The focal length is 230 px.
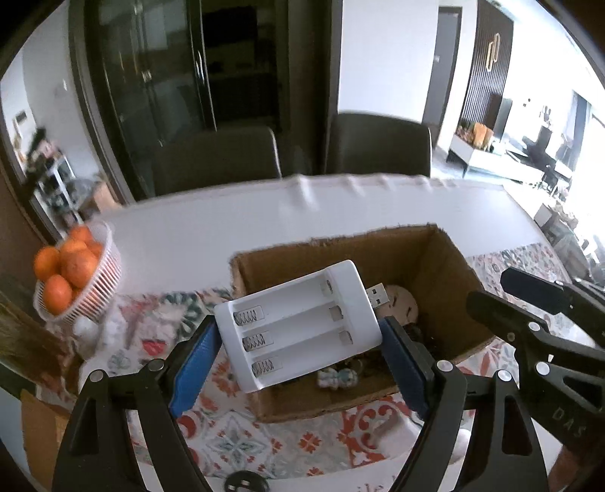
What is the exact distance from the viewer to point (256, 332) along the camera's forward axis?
0.107 metres

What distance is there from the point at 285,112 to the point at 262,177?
1.063 meters

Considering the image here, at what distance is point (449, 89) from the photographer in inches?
69.63

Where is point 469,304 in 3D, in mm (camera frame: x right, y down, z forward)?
(92, 25, 100)

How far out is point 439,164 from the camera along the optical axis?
86.70 inches

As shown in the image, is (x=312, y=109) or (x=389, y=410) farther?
(x=312, y=109)

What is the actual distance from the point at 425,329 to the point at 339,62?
1.284 metres

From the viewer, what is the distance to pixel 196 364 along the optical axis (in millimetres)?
80

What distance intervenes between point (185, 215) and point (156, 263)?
138 millimetres

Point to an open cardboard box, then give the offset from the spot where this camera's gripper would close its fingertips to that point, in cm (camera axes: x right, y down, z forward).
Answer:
[446,265], offset (17.3, -2.5, 10.4)

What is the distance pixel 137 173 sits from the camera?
1319mm

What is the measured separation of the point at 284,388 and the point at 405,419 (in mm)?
169

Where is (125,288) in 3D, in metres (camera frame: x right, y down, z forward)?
(-0.338, 0.060, 0.355)

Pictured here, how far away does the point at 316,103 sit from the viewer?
4.149 ft

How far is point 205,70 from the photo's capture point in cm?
90.0

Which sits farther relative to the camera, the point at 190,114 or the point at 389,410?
the point at 190,114

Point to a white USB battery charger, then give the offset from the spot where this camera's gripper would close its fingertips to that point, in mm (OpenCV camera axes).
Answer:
(299, 326), offset (0, -2, -22)

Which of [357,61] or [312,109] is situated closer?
[357,61]

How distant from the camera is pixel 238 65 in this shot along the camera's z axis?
2032mm
